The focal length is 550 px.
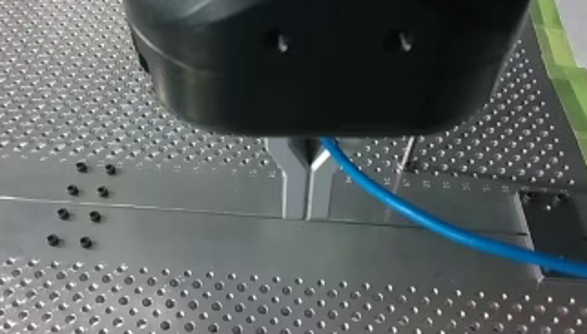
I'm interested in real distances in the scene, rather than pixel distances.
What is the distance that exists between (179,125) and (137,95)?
71 mm

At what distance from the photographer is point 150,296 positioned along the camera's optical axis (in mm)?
473

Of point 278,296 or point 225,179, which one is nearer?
point 278,296

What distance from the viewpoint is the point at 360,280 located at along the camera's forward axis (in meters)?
0.499

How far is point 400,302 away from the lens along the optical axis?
0.492 metres

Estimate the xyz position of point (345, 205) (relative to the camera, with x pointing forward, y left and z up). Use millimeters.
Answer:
(555, -52, -38)

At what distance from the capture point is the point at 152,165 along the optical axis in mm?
573

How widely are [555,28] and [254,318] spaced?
0.592 metres

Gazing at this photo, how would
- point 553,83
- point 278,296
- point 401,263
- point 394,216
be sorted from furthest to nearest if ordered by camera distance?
point 553,83
point 394,216
point 401,263
point 278,296

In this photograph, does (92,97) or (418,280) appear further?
(92,97)

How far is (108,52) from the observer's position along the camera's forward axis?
69.4cm

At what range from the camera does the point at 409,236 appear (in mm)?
534

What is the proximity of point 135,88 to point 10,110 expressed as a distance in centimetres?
14.1

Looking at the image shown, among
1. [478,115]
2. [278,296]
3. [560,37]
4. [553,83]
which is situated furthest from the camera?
[560,37]

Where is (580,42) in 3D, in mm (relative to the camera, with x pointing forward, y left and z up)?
(763, -382, 165)

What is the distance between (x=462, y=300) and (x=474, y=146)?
19.5 centimetres

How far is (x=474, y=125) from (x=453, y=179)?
0.093 meters

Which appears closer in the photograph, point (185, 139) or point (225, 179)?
point (225, 179)

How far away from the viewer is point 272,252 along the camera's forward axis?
1.680 ft

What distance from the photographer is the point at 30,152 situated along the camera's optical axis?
0.574m

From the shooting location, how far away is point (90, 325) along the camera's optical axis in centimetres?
45.2

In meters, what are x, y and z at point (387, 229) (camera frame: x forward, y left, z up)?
(0.539, -0.091, -0.060)

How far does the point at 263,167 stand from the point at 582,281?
0.317 metres
